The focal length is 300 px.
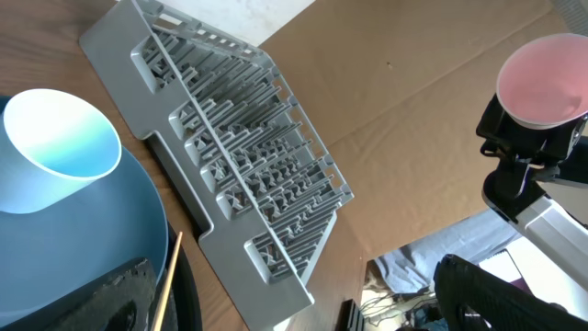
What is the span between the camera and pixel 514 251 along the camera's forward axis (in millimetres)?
2491

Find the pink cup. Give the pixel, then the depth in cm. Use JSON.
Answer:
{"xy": [542, 78], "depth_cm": 25.1}

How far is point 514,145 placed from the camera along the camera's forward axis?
0.362 m

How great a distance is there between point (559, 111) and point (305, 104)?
0.766 metres

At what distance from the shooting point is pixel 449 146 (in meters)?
0.888

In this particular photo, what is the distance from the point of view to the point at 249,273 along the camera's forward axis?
383mm

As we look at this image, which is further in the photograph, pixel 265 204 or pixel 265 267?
pixel 265 204

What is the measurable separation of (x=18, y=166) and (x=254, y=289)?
0.279 m

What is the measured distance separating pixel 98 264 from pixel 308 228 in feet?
1.434

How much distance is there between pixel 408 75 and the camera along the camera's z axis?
0.878m

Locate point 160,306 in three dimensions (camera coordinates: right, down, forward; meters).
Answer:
(-0.132, 0.137, 0.287)

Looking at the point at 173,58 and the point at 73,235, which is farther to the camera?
the point at 173,58

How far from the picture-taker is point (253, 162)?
60.8 cm

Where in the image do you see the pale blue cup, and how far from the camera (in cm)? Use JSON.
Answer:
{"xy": [60, 151], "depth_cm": 25.9}

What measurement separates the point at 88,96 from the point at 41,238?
0.196 m

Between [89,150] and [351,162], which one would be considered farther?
[351,162]

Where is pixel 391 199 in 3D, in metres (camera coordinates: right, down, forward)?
(0.309, 0.108, 0.964)

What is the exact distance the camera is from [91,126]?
9.87 inches

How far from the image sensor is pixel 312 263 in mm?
579

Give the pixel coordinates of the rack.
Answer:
(230, 157)
